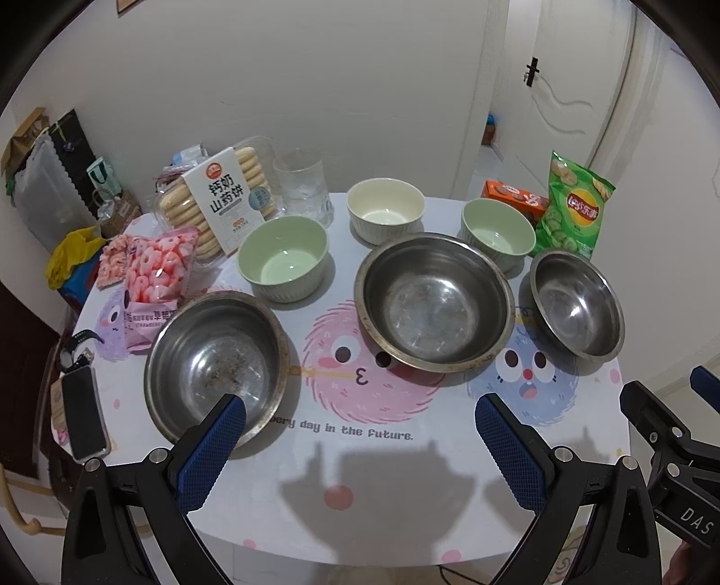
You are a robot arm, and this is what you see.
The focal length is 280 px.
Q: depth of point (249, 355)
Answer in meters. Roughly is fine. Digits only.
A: 0.31
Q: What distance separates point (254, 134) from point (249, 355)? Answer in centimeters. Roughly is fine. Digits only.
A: 92
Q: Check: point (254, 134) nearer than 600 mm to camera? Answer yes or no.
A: no
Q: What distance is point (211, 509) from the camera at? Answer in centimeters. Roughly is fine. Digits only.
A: 22
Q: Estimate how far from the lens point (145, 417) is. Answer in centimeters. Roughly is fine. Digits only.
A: 26
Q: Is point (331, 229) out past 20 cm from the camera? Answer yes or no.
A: yes
